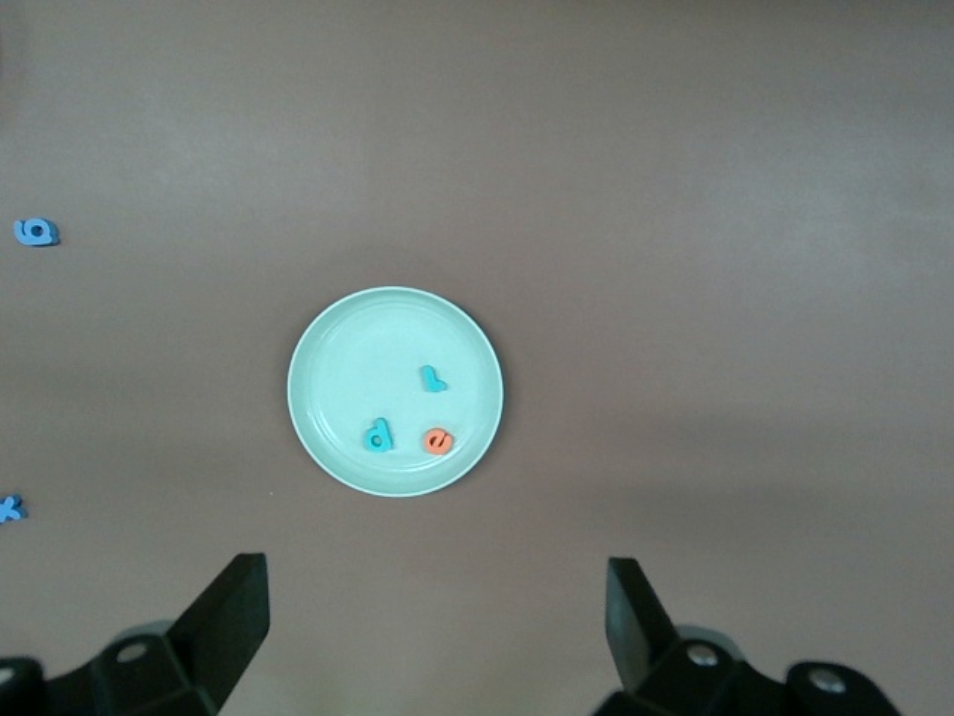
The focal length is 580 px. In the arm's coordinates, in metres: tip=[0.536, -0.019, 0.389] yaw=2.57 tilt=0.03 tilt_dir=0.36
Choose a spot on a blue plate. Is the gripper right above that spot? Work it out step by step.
Blue plate: at (395, 381)
Spot straight below the gripper: (471, 368)
Error right in the picture: about -0.072 m
Error up in the picture: about -0.012 m
Picture right, in the arm's axes = (cos(yaw), sin(yaw)) = (cos(2.57), sin(2.57)) = (-0.841, 0.541)
Picture up, in the arm's axes = (-sin(yaw), cos(yaw)) = (-0.541, -0.841)
Move = error right * picture right + error up * picture up = -0.072 * (-0.841, 0.541) + (-0.012) * (-0.541, -0.841) = (0.067, -0.029) m
New position = tip + move = (0.536, -0.019) + (0.067, -0.029) = (0.603, -0.048) m
Distance to move = sqrt(0.067^2 + (-0.029)^2) = 0.073 m
Lined up (within 0.02 m)? 0.073 >= 0.02, so no
